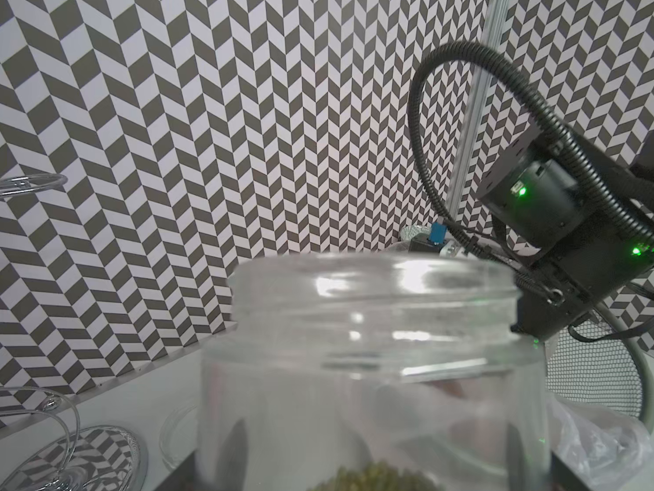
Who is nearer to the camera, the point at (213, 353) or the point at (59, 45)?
The point at (213, 353)
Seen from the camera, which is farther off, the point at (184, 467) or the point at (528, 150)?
The point at (528, 150)
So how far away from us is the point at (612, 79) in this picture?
511 mm
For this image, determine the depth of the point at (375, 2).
472 mm
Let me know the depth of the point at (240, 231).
502 mm
